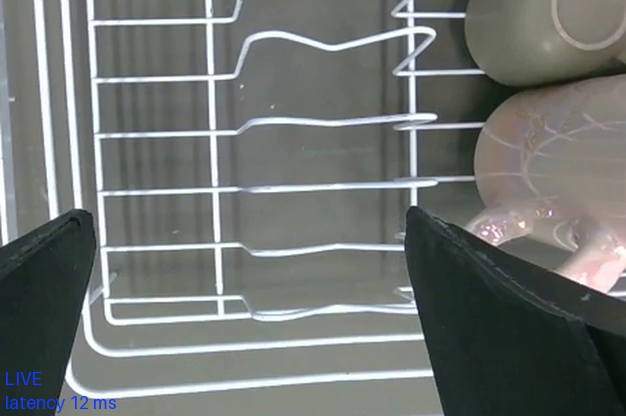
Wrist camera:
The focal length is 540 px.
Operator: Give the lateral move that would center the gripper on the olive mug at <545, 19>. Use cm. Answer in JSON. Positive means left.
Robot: {"left_cm": -13.3}
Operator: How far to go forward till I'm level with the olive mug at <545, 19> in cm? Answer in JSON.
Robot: {"answer_cm": 11.8}
